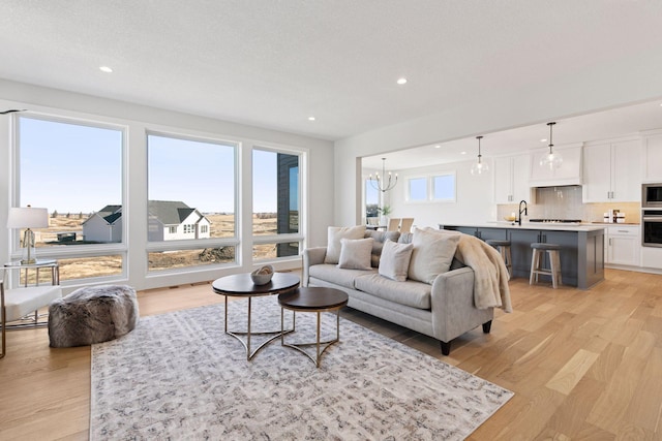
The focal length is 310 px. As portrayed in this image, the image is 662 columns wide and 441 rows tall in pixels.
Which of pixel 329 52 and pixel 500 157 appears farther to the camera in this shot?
pixel 500 157

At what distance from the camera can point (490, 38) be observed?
8.89 ft

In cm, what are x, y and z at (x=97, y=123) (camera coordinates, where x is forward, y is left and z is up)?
(426, 326, 136)

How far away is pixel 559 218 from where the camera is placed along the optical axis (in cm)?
732

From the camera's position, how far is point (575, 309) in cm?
371

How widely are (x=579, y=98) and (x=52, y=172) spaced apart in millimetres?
6516

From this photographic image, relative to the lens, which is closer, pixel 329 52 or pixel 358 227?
pixel 329 52

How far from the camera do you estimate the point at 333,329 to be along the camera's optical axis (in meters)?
3.05

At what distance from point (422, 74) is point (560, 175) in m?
5.37

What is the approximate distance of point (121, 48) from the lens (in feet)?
9.48

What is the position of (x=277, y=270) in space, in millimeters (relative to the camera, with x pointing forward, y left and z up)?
(6047, 1055, -983)

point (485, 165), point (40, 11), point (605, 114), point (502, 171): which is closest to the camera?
point (40, 11)

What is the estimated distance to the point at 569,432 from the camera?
1.66 m

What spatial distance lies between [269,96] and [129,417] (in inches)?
145

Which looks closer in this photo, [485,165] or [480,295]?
[480,295]

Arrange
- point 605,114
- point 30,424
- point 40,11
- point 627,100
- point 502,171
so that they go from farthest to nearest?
point 502,171 → point 605,114 → point 627,100 → point 40,11 → point 30,424

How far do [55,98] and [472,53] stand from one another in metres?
4.99

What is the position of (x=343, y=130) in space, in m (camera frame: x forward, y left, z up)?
(5.84, -0.25, 1.72)

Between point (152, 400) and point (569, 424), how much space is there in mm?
2481

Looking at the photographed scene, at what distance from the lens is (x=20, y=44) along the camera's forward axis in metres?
2.85

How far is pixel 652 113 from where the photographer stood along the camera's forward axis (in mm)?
4707

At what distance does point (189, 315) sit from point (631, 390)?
12.8ft

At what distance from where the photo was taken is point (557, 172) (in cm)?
689
